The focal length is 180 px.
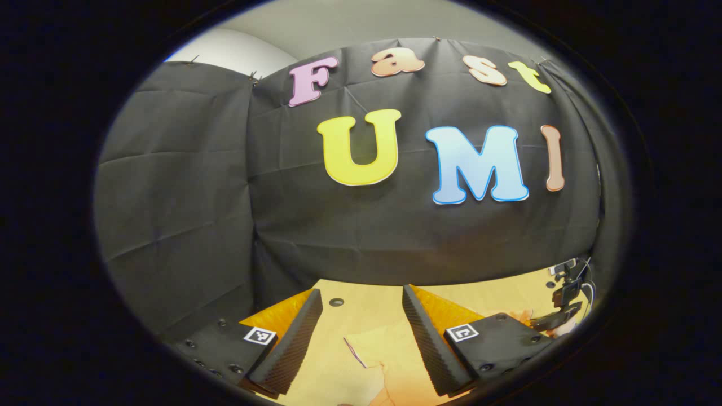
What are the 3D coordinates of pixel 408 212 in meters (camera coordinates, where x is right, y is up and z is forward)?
(0.187, -0.025, 0.699)

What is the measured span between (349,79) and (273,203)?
0.94 metres

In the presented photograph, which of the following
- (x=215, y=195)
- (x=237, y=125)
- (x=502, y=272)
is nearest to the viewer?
(x=502, y=272)

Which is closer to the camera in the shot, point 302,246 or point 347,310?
point 347,310

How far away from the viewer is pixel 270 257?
0.94 metres

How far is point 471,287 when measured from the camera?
1.868 feet

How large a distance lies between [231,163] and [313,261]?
83.0cm

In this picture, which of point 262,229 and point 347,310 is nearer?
point 347,310

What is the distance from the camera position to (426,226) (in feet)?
2.19

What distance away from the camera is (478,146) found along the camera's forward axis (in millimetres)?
604

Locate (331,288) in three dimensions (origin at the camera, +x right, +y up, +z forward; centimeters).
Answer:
(-12.8, -41.0, 71.7)

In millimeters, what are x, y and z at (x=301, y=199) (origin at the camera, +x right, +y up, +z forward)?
(-296, 39, 864)

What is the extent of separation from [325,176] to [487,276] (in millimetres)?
906

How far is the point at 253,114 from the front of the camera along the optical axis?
96.7 centimetres

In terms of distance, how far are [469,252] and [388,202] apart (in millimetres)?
410

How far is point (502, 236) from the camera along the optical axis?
561mm

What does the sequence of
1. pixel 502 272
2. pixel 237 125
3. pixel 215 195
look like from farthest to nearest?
1. pixel 237 125
2. pixel 215 195
3. pixel 502 272

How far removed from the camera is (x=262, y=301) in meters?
0.91

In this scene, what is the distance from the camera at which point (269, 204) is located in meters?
0.94

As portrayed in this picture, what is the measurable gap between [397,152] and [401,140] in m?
0.07

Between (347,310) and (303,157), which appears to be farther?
(303,157)

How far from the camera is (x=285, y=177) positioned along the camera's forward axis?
2.955 ft

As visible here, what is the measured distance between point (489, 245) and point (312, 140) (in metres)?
0.99
